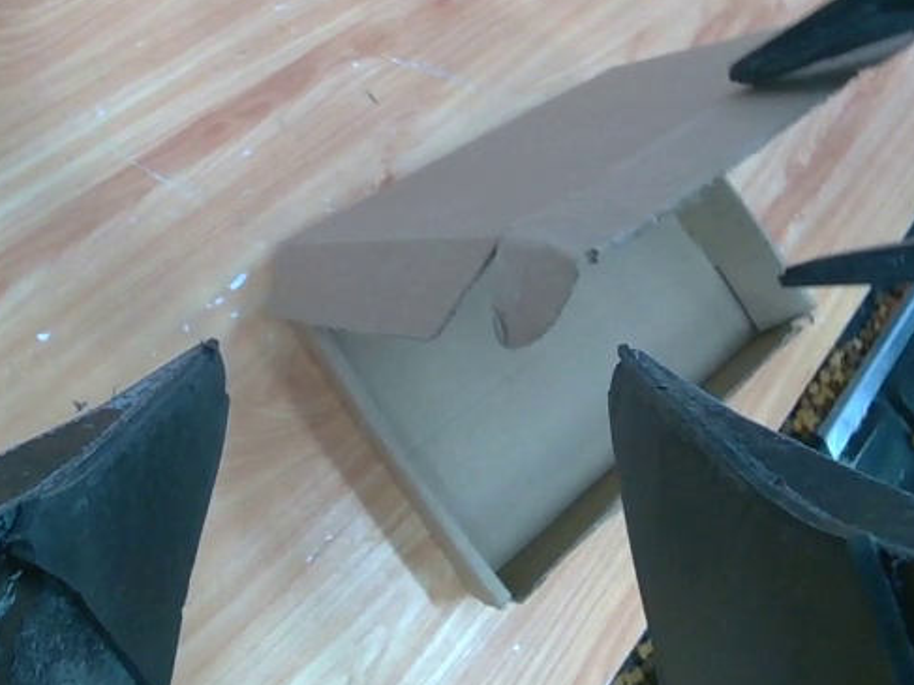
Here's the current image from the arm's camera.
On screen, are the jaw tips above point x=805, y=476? yep
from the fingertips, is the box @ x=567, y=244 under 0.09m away yep
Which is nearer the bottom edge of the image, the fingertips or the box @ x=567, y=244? the fingertips
